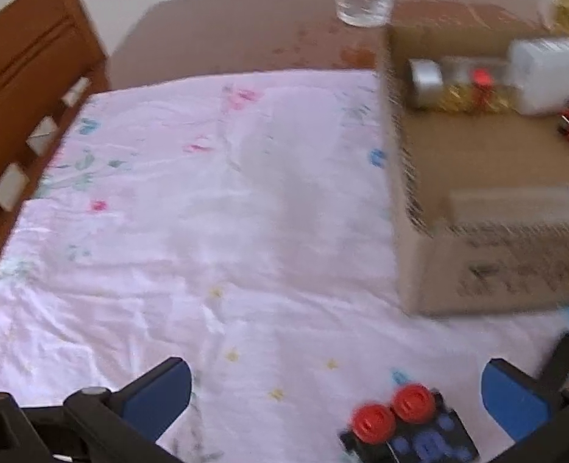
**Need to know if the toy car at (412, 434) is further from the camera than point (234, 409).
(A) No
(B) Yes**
A

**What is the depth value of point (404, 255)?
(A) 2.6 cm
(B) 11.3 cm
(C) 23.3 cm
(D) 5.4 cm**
C

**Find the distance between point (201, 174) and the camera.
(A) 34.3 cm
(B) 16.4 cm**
A

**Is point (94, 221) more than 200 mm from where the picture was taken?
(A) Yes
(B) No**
A

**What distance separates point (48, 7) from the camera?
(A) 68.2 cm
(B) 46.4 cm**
B

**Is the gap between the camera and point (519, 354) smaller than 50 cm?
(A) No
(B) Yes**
B

